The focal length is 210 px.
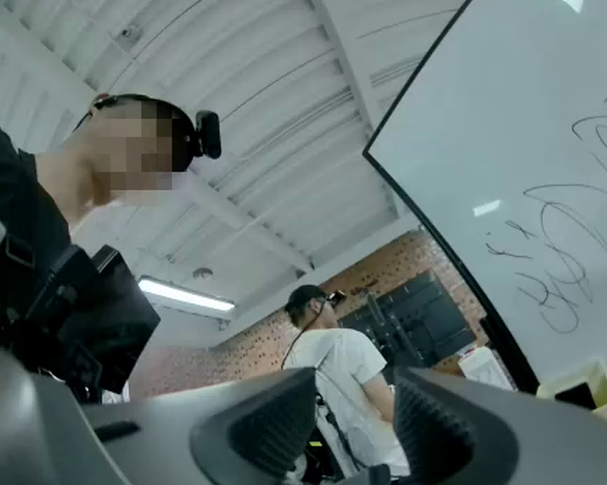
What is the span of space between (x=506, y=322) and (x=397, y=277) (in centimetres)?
223.6

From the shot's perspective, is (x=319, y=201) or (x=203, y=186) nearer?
(x=203, y=186)

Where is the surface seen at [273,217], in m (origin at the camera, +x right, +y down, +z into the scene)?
(-0.338, -0.282, 2.395)

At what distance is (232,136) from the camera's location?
1.611m

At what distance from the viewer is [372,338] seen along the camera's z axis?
4.798 ft

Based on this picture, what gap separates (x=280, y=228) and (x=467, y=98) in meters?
2.321

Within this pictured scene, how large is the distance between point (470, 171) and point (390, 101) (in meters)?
1.798

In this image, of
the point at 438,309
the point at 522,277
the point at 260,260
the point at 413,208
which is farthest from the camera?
the point at 260,260

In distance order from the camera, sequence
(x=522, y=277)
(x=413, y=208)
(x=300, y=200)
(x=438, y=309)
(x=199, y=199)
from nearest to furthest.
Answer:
(x=522, y=277), (x=413, y=208), (x=438, y=309), (x=199, y=199), (x=300, y=200)

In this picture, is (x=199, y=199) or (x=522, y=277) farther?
(x=199, y=199)

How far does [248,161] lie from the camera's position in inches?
71.47

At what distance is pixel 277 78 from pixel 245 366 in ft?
11.583

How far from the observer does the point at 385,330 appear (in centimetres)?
144.5

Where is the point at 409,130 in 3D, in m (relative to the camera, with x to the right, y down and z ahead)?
(0.259, -0.299, 0.468)

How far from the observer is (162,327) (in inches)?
109.89

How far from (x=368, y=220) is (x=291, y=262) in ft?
4.068

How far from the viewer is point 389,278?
7.779 feet

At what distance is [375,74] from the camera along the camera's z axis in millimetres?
1428

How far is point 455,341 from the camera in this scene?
3.830 ft

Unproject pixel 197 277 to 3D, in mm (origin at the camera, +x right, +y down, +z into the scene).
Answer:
(-1084, 337, 2096)

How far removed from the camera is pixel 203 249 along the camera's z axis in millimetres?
2402

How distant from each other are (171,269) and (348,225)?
7.669 ft

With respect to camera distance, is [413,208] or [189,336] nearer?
[413,208]
